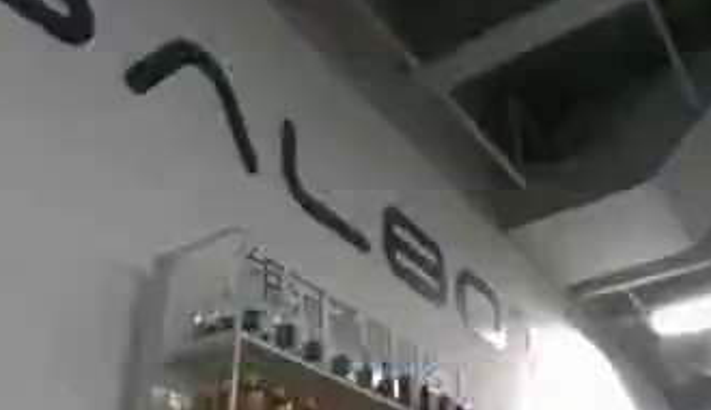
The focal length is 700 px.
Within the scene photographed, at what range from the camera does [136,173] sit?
2.796ft

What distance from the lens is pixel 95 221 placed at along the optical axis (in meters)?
0.77

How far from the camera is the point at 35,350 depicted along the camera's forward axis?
63.6 centimetres

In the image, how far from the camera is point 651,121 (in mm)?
1725

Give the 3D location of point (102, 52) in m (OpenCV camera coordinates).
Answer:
(-0.329, -0.196, 0.898)

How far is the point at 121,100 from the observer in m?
0.89

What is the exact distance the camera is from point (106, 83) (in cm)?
88.1

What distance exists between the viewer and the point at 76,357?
2.191 ft

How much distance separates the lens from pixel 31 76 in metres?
0.79

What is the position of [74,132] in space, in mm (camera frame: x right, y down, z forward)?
(-330, -85, 800)

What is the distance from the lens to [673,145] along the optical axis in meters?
1.66

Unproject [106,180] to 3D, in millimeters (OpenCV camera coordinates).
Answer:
(-295, -29, 809)
